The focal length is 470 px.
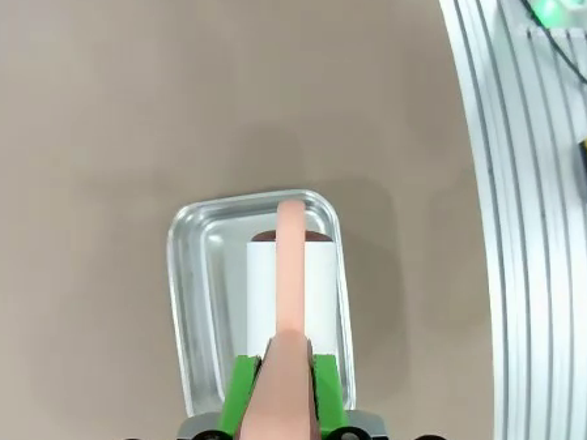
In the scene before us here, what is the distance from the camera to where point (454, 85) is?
1.259 ft

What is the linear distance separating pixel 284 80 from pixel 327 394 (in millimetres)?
319

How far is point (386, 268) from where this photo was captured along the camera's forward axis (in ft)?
1.248

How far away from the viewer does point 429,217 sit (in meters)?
0.379

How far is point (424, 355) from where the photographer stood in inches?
14.64

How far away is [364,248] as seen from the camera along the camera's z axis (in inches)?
15.10

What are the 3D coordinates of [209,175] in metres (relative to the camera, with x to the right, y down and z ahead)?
(-0.071, -0.038, 0.401)

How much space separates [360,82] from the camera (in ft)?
1.291

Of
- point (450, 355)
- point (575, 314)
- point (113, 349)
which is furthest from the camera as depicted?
point (575, 314)

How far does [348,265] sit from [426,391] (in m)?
0.126

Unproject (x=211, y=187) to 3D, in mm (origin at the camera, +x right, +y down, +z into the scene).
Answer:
(-70, -28, 400)

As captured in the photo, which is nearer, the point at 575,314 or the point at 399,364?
the point at 399,364

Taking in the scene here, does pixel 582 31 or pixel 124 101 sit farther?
pixel 582 31

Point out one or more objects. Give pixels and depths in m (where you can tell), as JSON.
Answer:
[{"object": "handle", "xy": [283, 434], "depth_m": 0.110}, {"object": "pan", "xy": [195, 290], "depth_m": 0.354}, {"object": "roll", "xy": [322, 287]}]

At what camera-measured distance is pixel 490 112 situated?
1.724 ft

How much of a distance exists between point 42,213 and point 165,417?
227 millimetres

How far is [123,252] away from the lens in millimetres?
404

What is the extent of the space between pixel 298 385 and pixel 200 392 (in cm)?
23.9
